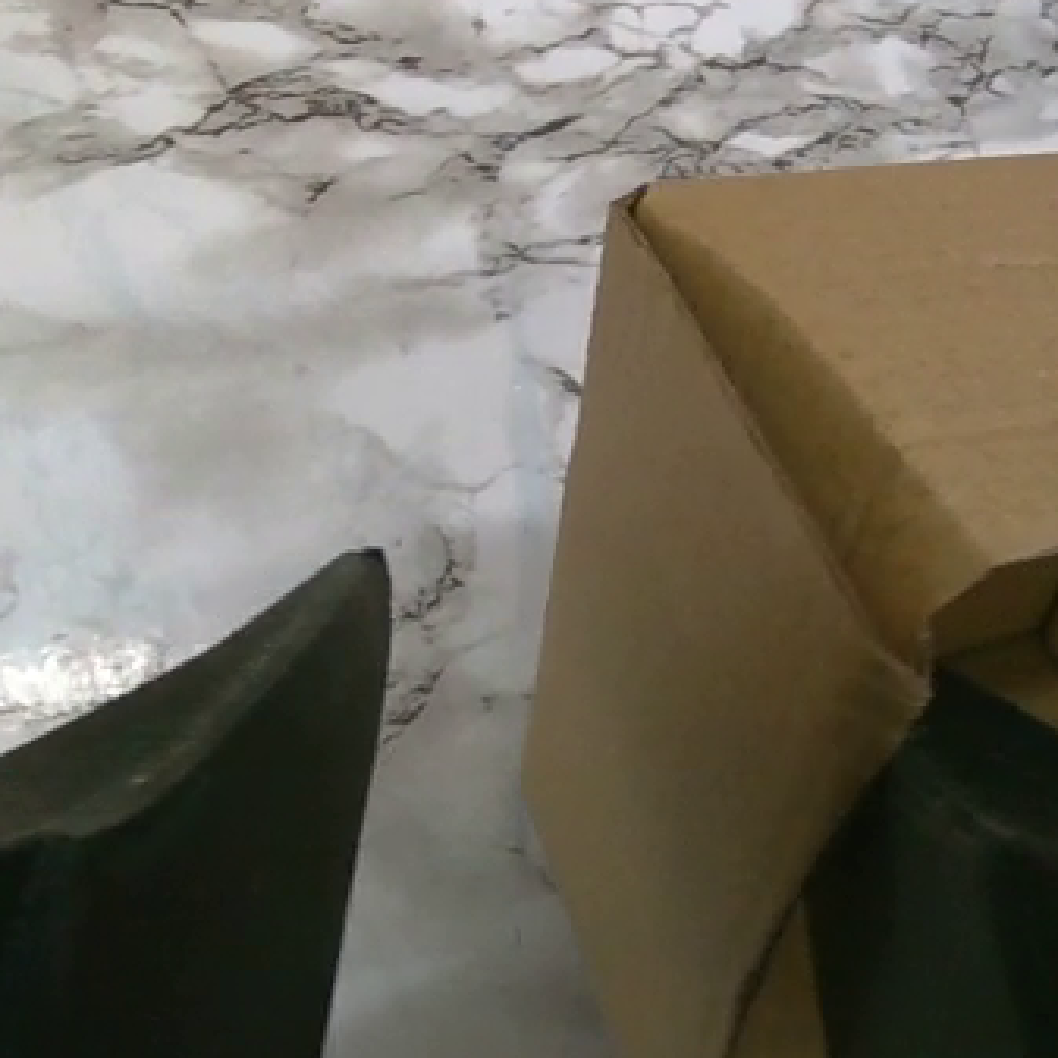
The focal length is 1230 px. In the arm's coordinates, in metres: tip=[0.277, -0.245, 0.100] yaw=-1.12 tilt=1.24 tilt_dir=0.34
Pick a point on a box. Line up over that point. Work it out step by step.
Box: at (896, 394)
Going straight down, the gripper lands at: (577, 587)
Offset right in the picture ≈ 0.013 m
Offset up in the picture ≈ 0.007 m
Picture right, in the arm's axes = (cos(yaw), sin(yaw)) = (cos(-1.12), sin(-1.12)) = (0.436, -0.900)
Picture up, in the arm's axes = (-sin(yaw), cos(yaw)) = (0.900, 0.436)
Move = offset right × picture right + offset up × picture up = 0.013 × (0.436, -0.900) + 0.007 × (0.900, 0.436) = (0.012, -0.009) m
Target = tip + move = (0.277, -0.245) + (0.012, -0.009) = (0.289, -0.254) m
Length of the move = √(0.012² + (-0.009)²) = 0.015 m
Lined up before moving (within 0.02 m)? 0.015 < 0.02, so yes
